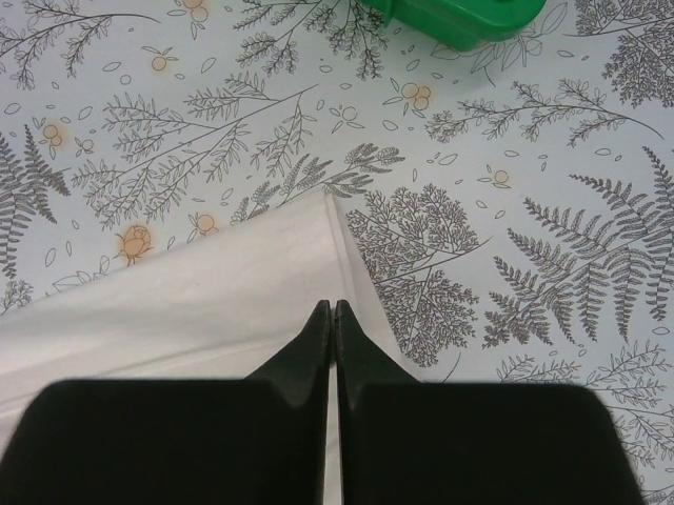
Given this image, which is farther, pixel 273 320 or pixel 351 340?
pixel 273 320

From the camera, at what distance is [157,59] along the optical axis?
241mm

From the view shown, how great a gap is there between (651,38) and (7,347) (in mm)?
421

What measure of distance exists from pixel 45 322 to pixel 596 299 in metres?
0.33

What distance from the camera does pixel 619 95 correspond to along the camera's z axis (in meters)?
0.23

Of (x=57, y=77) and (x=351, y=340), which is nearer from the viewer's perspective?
(x=351, y=340)

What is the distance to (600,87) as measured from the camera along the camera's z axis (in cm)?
23.1

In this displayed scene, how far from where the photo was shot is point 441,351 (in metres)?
0.24

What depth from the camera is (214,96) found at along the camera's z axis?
9.49 inches

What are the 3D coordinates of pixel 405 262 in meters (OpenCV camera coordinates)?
(0.040, 0.003, 0.242)

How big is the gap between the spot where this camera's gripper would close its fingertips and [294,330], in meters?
0.10

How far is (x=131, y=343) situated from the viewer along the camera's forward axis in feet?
0.80

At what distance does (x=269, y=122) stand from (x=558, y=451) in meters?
0.24

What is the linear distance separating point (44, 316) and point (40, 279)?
0.075 feet

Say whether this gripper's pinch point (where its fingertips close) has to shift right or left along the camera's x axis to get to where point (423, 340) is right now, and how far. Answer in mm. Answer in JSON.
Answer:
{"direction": "right", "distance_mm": 52}

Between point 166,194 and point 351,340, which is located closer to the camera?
point 351,340

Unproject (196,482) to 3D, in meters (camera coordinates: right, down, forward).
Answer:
(-0.010, 0.016, 0.029)

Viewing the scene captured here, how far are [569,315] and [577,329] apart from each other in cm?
1.0

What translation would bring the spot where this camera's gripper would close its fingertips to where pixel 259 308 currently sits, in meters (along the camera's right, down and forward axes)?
(-0.044, 0.011, 0.091)

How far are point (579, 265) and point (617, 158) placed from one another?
0.211 feet

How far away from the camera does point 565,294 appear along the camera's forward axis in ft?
0.78

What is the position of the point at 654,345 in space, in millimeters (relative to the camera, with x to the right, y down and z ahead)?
(185, 52, 239)

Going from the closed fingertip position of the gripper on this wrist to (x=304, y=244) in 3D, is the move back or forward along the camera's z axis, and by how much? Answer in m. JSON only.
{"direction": "forward", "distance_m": 0.092}

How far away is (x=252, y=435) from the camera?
0.03 m

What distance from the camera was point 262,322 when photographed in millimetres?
240
